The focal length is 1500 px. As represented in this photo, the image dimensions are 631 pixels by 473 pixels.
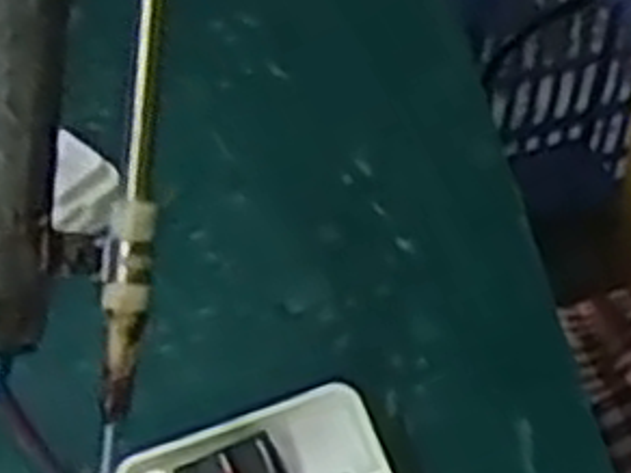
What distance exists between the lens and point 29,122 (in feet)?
0.667

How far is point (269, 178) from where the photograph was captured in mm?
346

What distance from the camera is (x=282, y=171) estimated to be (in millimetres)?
347

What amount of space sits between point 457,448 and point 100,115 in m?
0.121

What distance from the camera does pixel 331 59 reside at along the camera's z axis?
0.373 m

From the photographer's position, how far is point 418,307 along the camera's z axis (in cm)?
32.1

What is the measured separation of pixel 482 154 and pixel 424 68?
0.111 ft

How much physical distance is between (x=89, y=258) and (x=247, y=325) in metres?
0.108

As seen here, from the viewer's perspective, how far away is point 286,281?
324mm

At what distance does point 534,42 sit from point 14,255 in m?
0.908

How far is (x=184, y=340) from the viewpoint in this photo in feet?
1.030

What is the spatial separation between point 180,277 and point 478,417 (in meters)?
0.073

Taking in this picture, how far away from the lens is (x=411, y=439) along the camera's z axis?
0.299 m

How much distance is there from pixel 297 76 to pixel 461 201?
56 mm

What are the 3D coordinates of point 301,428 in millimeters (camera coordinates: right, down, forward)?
(-3, 37, 286)

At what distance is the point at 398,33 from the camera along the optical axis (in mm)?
381

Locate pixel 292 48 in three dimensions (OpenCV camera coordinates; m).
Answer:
(-0.005, -0.046, 0.374)

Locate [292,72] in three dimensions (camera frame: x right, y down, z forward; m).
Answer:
(-0.005, -0.040, 0.369)
